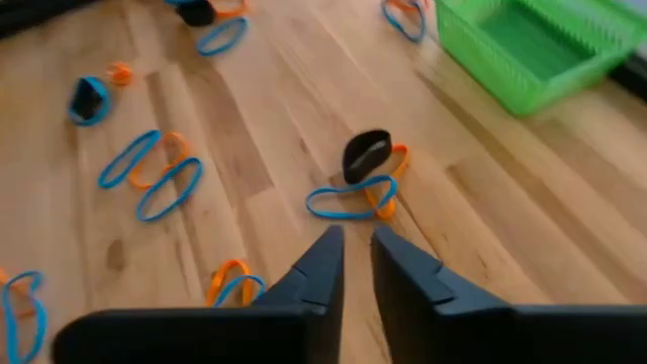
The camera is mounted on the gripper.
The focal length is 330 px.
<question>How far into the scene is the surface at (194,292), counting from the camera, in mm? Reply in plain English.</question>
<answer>The surface at (194,292) sits 261 mm from the camera.</answer>
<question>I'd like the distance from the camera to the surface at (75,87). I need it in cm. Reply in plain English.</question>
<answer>Along the camera's viewing axis, the surface at (75,87) is 40.8 cm out.</answer>
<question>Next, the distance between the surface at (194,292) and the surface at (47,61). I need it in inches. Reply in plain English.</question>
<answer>The real-world distance between the surface at (194,292) and the surface at (47,61) is approximately 16.6 in.</answer>
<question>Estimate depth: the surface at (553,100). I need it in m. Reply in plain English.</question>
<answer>The distance between the lens and the surface at (553,100) is 0.289 m.</answer>
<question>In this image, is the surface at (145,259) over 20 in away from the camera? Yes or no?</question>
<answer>no</answer>
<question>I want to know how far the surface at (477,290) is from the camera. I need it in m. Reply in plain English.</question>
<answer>Along the camera's viewing axis, the surface at (477,290) is 0.064 m out.</answer>
